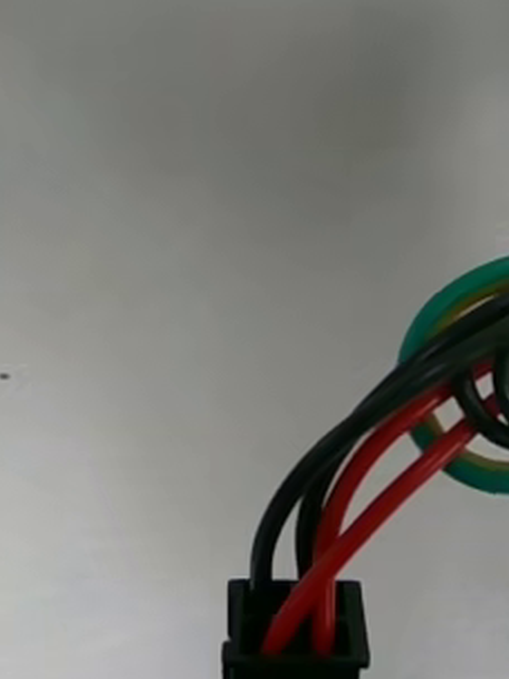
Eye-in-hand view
The spot at (x=373, y=269) lies at roughly 184 mm from the camera.
The spot at (x=443, y=619) sits 187 mm from the camera.
The z-distance from the camera to the spot at (x=313, y=213) is 186 mm.
The spot at (x=414, y=282) appears at a camera distance of 182 mm.
